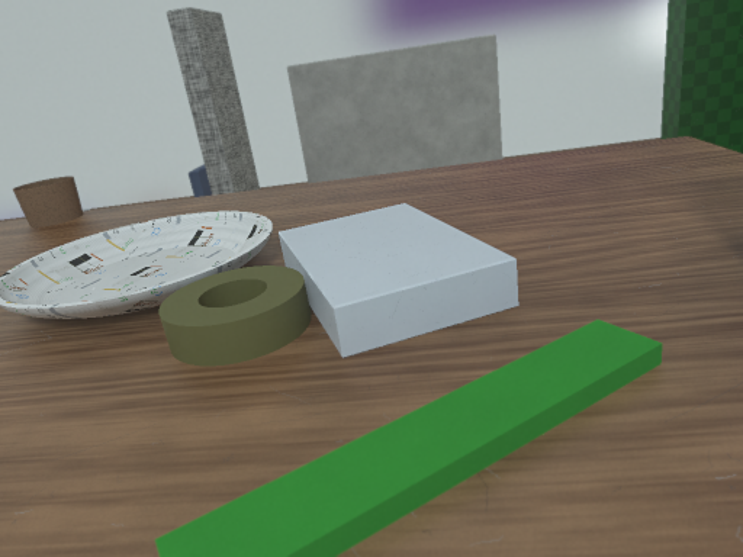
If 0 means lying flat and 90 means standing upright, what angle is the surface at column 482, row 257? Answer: around 1°
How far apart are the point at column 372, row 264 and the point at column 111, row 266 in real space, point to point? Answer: around 22.1 centimetres
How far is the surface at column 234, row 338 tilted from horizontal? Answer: around 90°
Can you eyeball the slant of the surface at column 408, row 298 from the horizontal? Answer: around 90°
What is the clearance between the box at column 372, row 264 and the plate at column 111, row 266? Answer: around 0.8 centimetres
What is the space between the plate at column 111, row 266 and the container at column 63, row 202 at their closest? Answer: around 18.9 centimetres
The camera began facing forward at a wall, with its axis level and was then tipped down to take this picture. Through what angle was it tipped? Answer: around 22°
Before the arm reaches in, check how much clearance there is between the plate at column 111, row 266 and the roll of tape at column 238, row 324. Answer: around 0.5 centimetres
